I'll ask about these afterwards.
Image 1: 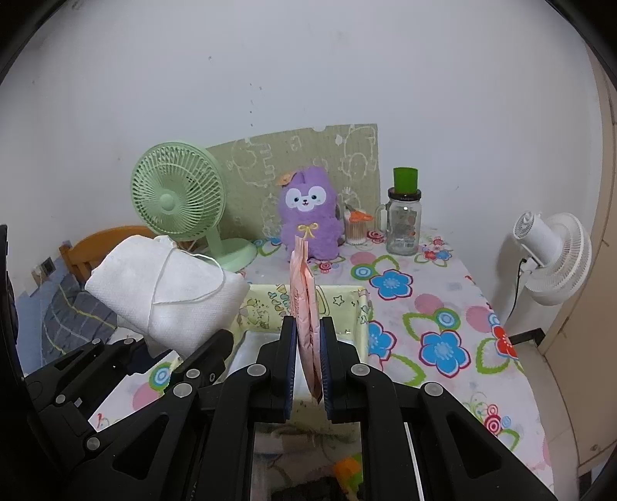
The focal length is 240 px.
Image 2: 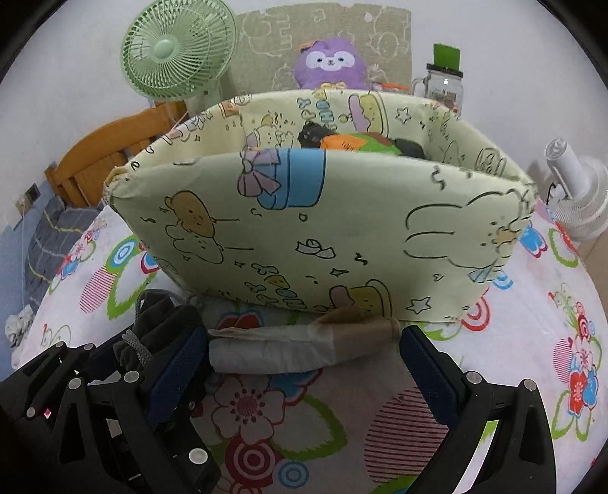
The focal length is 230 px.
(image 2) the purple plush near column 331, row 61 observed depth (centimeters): 31
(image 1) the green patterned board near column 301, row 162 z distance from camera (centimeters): 55
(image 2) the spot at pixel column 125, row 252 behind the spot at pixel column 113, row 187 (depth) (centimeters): 12
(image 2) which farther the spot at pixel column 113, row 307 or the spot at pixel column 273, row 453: spot at pixel column 113, row 307
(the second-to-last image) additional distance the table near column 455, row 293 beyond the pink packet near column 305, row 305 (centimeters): 24
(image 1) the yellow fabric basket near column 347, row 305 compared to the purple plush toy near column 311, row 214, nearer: yellow fabric basket
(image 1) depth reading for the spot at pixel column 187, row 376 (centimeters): 9
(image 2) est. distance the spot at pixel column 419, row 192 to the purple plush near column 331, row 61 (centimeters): 42
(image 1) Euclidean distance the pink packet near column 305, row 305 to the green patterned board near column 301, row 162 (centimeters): 50
